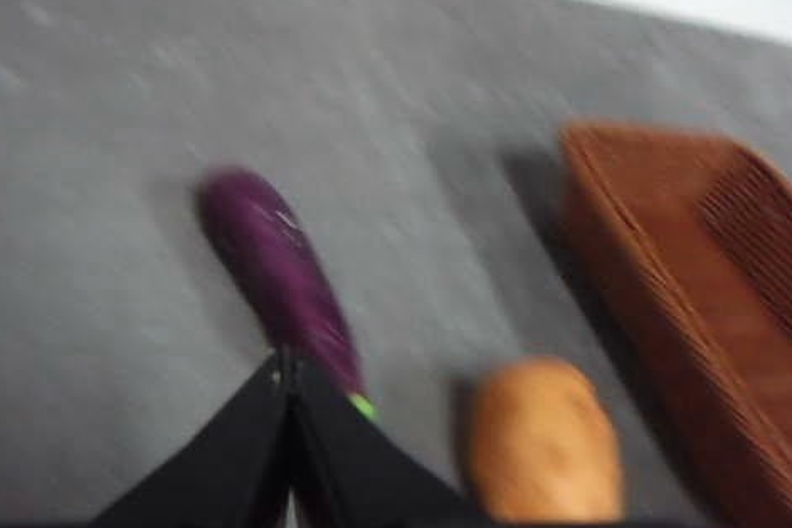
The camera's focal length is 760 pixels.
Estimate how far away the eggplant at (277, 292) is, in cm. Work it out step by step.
True size ≈ 4.0 cm
Endpoints: (251, 309), (320, 267)
Size in pixels = √((320 − 251)² + (309 − 267)²) = 81 px
Distance from the camera = focal length × true size ÷ size in pixels = 760 × 4.0 ÷ 81 = 37.5 cm
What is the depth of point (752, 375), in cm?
48.2
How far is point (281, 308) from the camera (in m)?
0.358
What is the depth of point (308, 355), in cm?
34.6
